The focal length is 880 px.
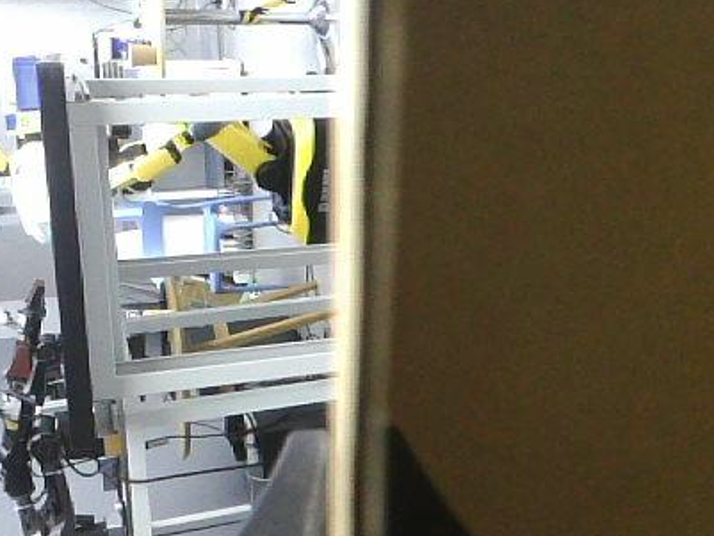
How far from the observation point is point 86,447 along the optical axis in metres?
1.88

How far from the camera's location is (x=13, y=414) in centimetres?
199.3

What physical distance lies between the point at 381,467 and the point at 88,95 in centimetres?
181.3

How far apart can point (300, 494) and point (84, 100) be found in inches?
69.16

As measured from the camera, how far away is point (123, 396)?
1.83 meters

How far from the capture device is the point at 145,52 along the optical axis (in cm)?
341.8

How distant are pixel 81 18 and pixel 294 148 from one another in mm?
3056

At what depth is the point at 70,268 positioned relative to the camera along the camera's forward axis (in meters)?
1.71

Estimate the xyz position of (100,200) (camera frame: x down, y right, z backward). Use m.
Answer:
(-0.134, -0.507, -1.733)

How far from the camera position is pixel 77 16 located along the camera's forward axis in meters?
5.93

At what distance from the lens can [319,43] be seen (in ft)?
12.46

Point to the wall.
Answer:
[631, 235]

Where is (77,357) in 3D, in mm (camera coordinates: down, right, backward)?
(180, -564, -1772)

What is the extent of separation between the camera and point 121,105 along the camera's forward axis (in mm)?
1691
